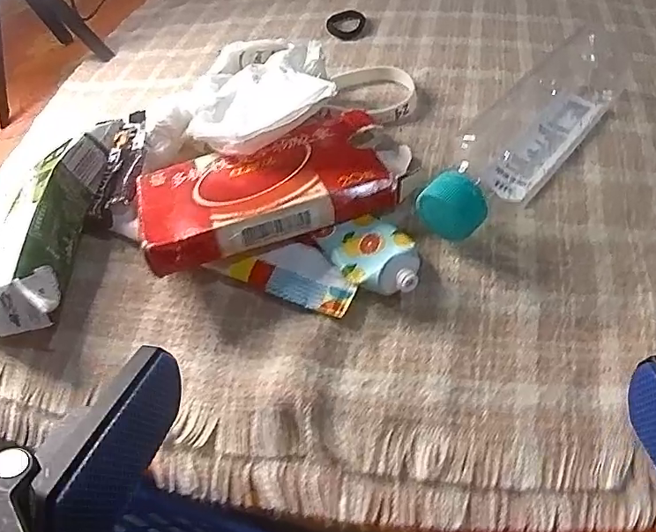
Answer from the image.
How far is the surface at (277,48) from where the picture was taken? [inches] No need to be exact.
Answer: 14
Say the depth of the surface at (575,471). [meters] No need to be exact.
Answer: 0.20
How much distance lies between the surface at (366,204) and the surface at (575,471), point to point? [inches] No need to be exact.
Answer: 7
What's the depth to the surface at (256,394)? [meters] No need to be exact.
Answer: 0.25
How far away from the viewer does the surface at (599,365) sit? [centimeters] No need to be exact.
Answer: 23
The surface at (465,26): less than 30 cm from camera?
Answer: No
